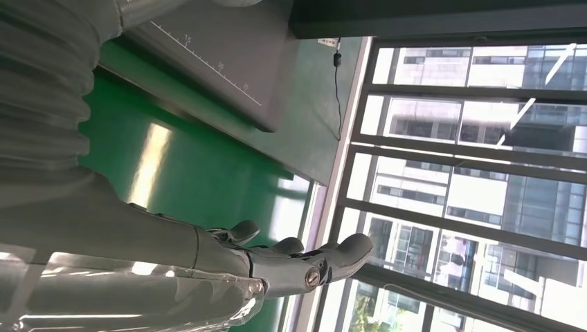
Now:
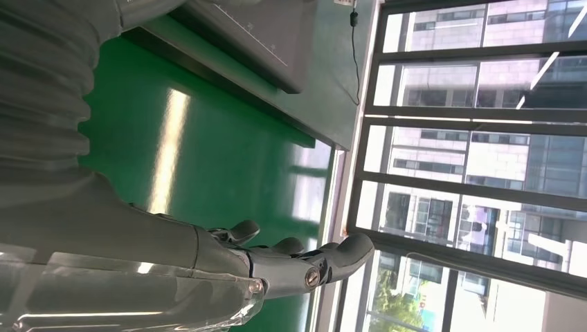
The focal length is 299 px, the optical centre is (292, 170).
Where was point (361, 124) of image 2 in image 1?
[347, 151]
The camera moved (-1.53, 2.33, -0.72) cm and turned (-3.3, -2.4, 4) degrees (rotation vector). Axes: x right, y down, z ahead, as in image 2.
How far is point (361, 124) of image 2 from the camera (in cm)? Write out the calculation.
In image 1: (347, 151)
Lens distortion: small
Corrected for the turn = (347, 151) rotated by (3.3, 2.4, -4) degrees = (358, 129)
Parallax in y = 129 - 124 = 5 px, too small to triangulate
Depth ~ 197.0 cm
